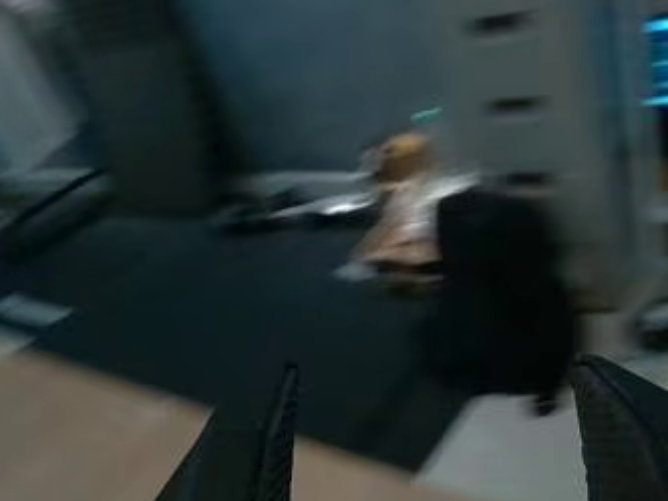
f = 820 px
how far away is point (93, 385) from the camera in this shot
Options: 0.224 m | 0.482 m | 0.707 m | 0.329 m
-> 0.482 m
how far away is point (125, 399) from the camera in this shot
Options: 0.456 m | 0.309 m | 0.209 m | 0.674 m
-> 0.456 m
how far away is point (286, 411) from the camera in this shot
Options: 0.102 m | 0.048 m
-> 0.102 m
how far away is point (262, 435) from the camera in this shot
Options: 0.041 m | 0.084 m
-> 0.084 m
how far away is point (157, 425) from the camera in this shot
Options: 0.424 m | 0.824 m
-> 0.424 m
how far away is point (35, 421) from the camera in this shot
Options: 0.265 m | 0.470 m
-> 0.470 m
